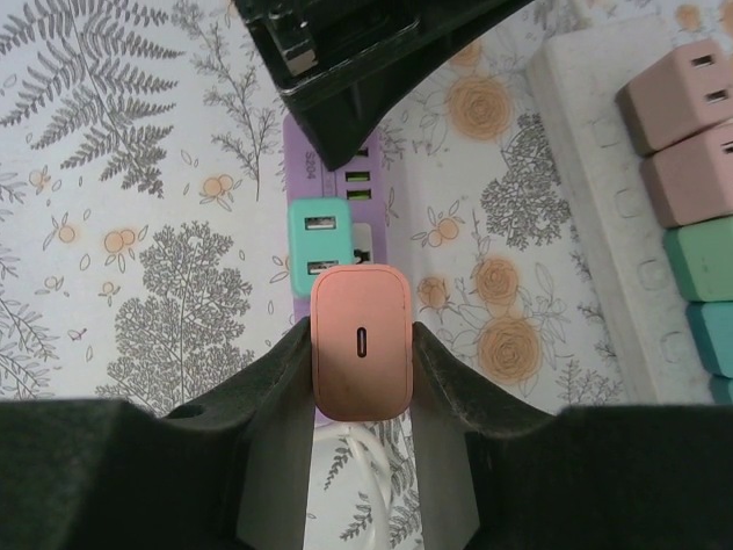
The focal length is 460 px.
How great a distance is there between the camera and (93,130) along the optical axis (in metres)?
0.25

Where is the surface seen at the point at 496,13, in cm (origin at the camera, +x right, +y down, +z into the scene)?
(4.5, -9.1, 15.6)

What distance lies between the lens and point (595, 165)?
0.826 ft

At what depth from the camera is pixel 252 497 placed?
66 millimetres

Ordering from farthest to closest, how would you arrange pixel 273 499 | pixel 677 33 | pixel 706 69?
1. pixel 677 33
2. pixel 706 69
3. pixel 273 499

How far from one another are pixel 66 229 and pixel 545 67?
0.28 m

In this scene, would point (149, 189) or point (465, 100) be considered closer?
point (149, 189)

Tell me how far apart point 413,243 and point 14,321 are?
217mm

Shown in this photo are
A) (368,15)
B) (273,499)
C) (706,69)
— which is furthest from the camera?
(706,69)

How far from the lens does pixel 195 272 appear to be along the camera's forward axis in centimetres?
24.9

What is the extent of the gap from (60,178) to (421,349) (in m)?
0.23

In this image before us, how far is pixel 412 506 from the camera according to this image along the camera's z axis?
0.26 metres

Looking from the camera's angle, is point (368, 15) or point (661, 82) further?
point (661, 82)

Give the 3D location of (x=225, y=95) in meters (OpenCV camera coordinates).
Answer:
(-0.080, -0.102, 0.258)

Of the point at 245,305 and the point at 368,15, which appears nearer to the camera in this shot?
the point at 368,15

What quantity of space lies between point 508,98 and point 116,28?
0.758ft

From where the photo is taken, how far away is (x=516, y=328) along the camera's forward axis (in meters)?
0.27

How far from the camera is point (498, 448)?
4.9 cm

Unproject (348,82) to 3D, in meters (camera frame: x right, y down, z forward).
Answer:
(-0.006, -0.064, 0.152)

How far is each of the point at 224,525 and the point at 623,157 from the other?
10.68 inches

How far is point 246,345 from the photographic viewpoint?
0.25 m

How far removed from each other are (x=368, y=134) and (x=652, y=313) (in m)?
0.18

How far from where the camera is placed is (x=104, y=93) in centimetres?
24.9
